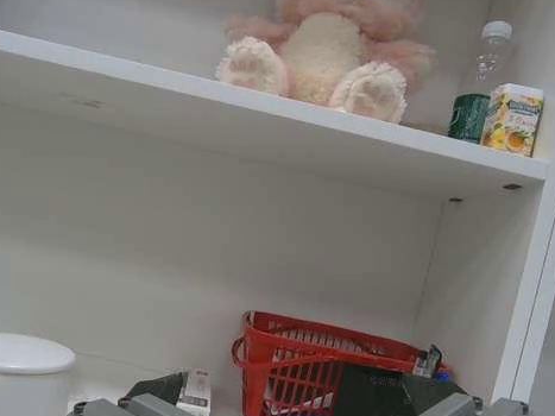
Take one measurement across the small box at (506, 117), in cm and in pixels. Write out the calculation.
Real span: about 5.0 cm
Edge pixels: (488, 113), (538, 124)
Apparent span = sqrt((538 - 488)^2 + (124 - 113)^2) = 51 px
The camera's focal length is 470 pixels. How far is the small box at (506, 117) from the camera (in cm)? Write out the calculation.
Depth = focal length * real span / apparent span = 470 * 5.0 / 51 = 46.1 cm
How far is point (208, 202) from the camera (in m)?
0.667
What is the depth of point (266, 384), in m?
0.512
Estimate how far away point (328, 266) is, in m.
0.681
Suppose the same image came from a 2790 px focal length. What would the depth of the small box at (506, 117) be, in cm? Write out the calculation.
Depth = focal length * real span / apparent span = 2790 * 5.0 / 51 = 273.5 cm
